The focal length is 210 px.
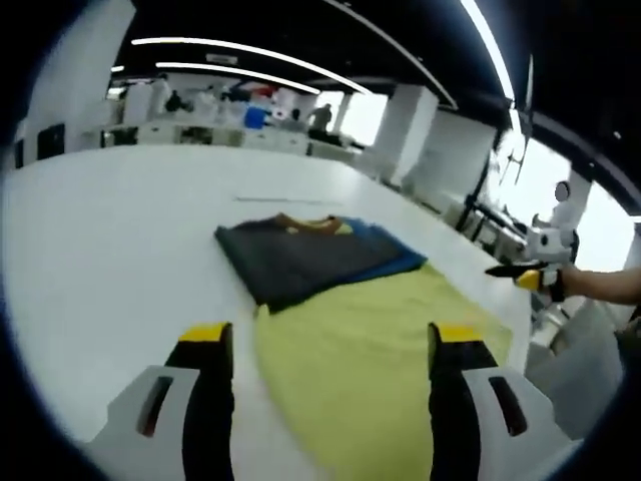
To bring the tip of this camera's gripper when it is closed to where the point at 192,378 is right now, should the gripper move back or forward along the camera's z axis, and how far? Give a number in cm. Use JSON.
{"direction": "back", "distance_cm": 7.0}

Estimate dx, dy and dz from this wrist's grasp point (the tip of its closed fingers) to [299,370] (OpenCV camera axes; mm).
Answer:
(-22, 62, 26)

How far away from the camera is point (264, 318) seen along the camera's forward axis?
0.181 meters

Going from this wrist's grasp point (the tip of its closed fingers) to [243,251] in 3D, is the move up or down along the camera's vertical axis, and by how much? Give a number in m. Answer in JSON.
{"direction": "up", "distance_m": 0.030}

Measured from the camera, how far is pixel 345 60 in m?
3.406

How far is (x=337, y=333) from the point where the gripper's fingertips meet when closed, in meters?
0.088

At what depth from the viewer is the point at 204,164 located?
0.539 metres

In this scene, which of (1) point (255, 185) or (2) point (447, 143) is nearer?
(1) point (255, 185)

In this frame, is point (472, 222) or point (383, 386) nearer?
point (383, 386)

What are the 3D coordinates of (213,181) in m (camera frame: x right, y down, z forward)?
(-0.275, -0.127, 0.445)

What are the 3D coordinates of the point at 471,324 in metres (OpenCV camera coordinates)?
(0.222, 0.139, 0.257)

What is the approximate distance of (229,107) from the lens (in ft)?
5.803

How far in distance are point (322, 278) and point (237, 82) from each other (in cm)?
657.8

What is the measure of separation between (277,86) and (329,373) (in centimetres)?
666.8

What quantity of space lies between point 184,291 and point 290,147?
2392 millimetres

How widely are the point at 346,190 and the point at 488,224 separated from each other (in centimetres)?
178.7

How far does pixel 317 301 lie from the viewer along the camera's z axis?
22.9cm

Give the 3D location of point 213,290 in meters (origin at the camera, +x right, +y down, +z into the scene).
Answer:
(-0.122, 0.058, 0.196)

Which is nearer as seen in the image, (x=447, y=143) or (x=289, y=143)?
(x=289, y=143)

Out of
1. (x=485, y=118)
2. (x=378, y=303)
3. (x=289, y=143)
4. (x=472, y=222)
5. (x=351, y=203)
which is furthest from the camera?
(x=485, y=118)

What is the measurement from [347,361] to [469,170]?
482.3 centimetres

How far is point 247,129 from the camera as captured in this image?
6.261 feet

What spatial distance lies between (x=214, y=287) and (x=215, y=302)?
2.1cm

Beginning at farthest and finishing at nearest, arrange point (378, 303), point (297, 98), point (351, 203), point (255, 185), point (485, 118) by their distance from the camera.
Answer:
1. point (297, 98)
2. point (485, 118)
3. point (351, 203)
4. point (255, 185)
5. point (378, 303)

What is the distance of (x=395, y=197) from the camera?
0.840 m

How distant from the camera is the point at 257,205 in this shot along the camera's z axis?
40.2 centimetres

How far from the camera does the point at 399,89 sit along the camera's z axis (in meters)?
3.641
